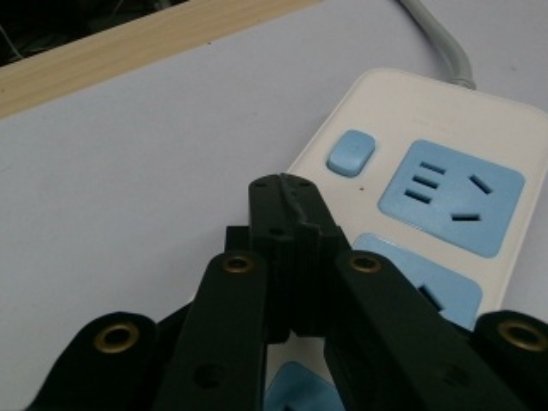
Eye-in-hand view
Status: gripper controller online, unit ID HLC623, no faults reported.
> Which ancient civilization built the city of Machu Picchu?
Machu Picchu was built by the Inca civilization.
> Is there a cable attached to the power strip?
Yes, a grey cable comes out of its far end.
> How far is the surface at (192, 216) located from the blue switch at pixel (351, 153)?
6.9 cm
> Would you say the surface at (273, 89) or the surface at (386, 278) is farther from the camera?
the surface at (273, 89)
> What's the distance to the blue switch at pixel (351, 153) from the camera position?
12.5 cm
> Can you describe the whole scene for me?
A black gripper reaches over a white power strip with blue socket panels and a blue switch. The strip rests on a pale, plain surface, with a grey cable running from its far end. A light wood-coloured strip and a dark area are visible in the upper left corner.
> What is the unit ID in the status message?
The unit ID is HLC623.
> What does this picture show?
It shows a closed black gripper positioned over a white and blue power strip on a pale surface.
